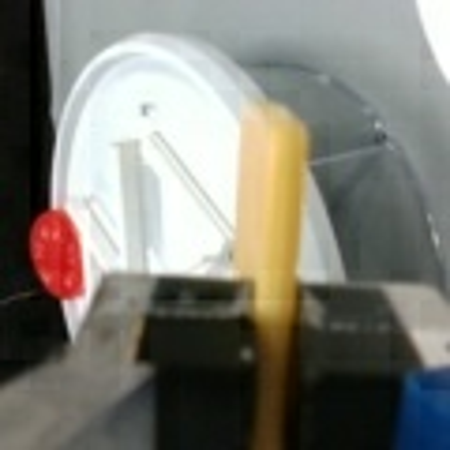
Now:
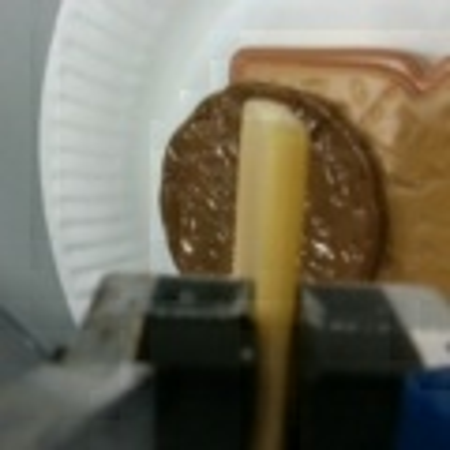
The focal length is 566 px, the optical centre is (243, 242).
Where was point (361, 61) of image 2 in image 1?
out of view
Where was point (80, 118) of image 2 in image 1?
out of view
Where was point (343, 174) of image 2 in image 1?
out of view
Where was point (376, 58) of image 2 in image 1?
out of view
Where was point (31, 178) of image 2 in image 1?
out of view
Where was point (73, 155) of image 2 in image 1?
out of view
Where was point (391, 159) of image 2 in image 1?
out of view
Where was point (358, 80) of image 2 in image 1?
out of view
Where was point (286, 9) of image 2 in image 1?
out of view
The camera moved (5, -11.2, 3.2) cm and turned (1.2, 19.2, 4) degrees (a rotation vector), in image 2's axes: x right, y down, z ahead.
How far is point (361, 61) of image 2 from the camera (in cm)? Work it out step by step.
Match in image 1: out of view, so can't triangulate
Depth by eye ≈ 13.9 cm
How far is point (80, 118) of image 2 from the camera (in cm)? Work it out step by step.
Match in image 1: out of view, so can't triangulate
Depth by eye ≈ 19.7 cm
